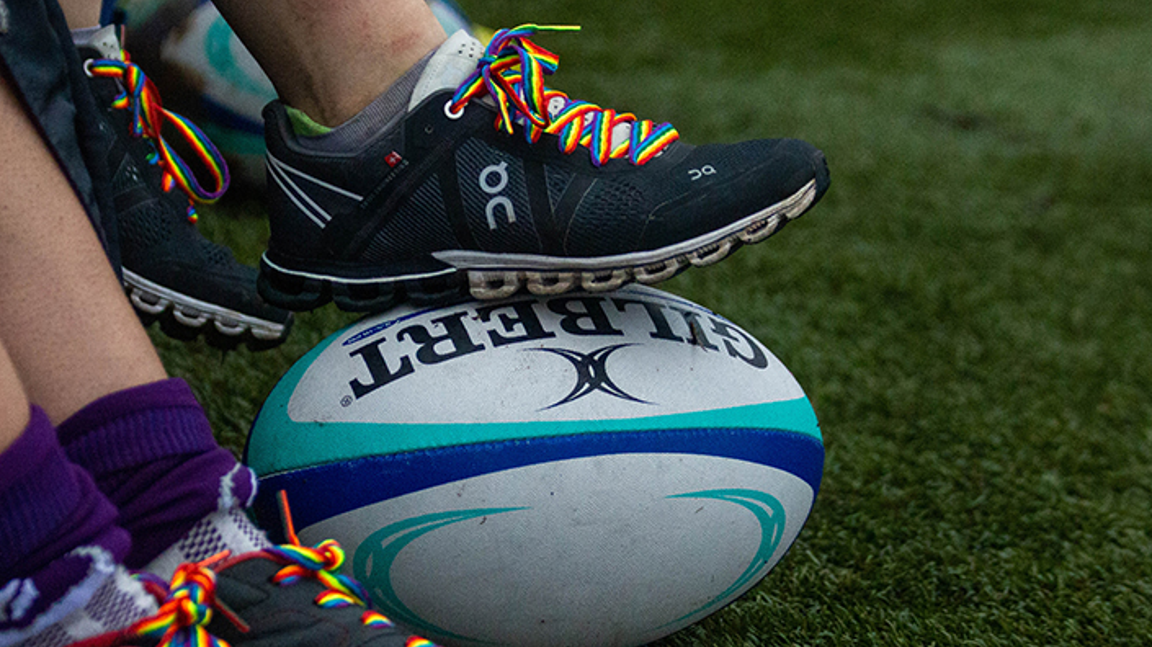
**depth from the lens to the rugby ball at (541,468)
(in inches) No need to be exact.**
about 39 in

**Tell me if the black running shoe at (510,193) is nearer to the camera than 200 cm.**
yes

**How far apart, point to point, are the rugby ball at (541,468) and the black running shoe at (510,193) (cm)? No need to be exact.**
about 14 cm

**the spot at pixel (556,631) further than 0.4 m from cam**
yes

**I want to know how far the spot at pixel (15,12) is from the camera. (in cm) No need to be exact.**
about 88 cm

